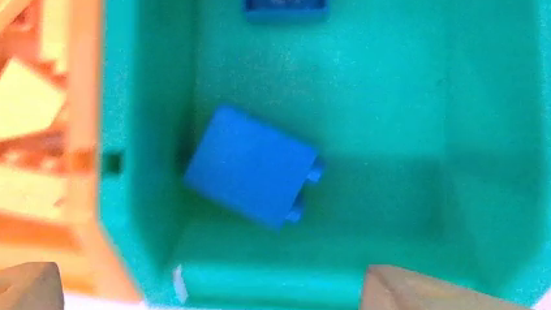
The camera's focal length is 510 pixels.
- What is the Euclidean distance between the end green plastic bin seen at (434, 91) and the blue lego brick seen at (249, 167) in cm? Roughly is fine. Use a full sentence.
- The vector from the end green plastic bin seen at (434, 91) to the blue lego brick seen at (249, 167) has a length of 8 centimeters.
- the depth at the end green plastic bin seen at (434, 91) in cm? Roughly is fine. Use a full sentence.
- The distance from the camera to the end green plastic bin seen at (434, 91) is 20 centimeters.
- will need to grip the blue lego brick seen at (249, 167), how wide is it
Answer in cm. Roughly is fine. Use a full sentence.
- The blue lego brick seen at (249, 167) has a width of 4 centimeters.
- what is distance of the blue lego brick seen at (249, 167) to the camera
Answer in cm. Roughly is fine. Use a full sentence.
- The blue lego brick seen at (249, 167) has a depth from the camera of 18 centimeters.
